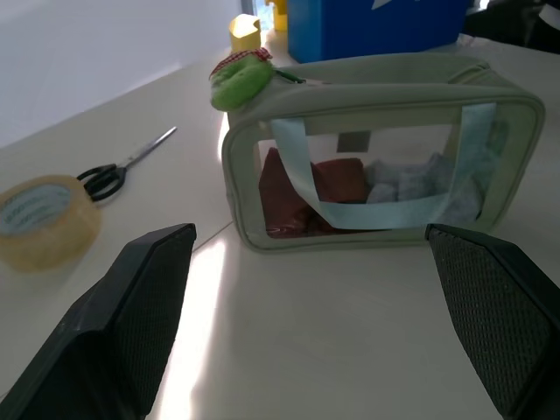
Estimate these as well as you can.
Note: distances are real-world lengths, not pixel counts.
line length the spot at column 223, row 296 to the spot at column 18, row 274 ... 225 millimeters
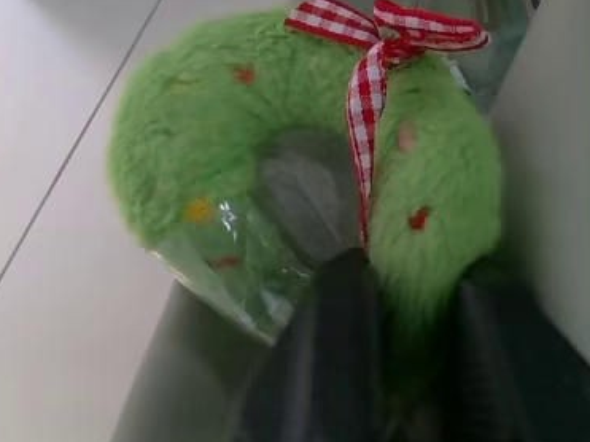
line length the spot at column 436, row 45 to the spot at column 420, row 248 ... 31 millimeters
